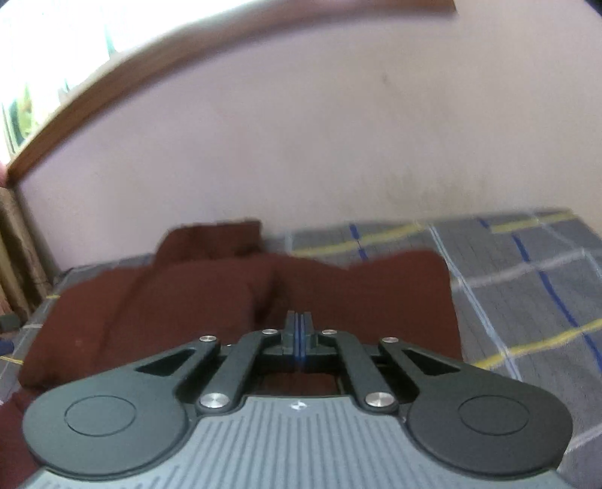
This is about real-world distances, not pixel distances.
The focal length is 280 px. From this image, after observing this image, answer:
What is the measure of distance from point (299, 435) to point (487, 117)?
0.501m

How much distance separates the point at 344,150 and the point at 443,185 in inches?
7.00

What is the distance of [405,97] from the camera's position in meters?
0.354

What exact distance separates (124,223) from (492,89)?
73.6 centimetres

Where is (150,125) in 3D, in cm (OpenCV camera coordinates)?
(-27.2, -23.4, 39.6)

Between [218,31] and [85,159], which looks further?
[85,159]

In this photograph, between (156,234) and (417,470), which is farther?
(156,234)

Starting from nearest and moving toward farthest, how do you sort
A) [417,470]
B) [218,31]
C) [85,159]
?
[417,470], [218,31], [85,159]

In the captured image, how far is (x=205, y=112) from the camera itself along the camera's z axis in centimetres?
38.8

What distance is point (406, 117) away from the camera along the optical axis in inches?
14.65

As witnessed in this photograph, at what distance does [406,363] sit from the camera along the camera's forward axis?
0.241 feet

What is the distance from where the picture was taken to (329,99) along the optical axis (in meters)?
0.370

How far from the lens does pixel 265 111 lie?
0.387m

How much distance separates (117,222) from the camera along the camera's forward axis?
19.60 inches

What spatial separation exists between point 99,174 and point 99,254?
0.208 m

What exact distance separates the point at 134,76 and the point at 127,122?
0.091m

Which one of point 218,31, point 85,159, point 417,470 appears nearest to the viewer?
point 417,470

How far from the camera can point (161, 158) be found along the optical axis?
0.431 meters

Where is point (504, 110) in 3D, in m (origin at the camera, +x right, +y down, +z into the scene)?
(0.334, -0.249, 0.331)

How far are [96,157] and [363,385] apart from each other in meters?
0.604

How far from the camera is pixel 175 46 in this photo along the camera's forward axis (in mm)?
302

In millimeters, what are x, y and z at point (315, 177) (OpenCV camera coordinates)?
(16, -131, 440)
